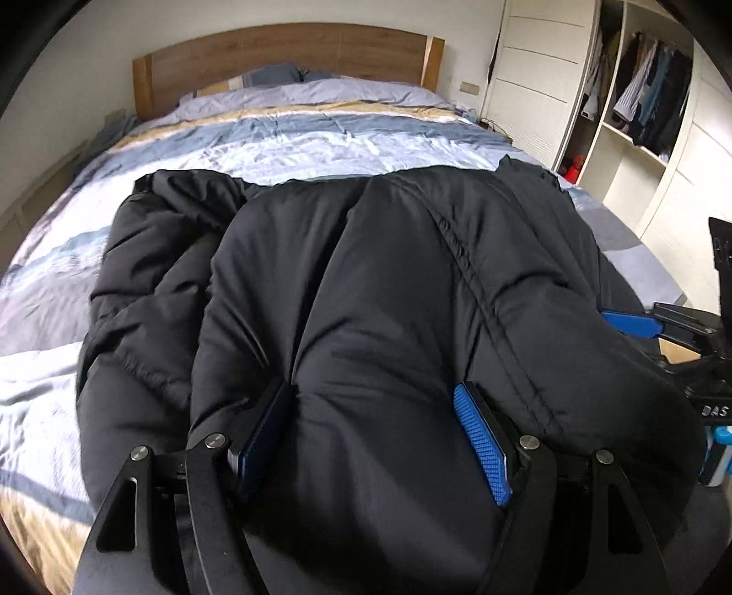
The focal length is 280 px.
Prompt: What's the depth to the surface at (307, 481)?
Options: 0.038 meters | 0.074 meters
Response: 0.074 meters

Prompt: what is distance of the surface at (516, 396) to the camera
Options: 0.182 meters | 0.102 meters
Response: 0.102 meters

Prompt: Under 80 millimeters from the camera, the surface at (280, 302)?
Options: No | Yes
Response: No

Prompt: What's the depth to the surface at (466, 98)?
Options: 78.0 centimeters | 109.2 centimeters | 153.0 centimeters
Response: 153.0 centimeters

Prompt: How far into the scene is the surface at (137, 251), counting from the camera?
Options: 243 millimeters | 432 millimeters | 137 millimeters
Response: 137 millimeters

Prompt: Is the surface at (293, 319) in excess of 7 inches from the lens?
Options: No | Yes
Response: No

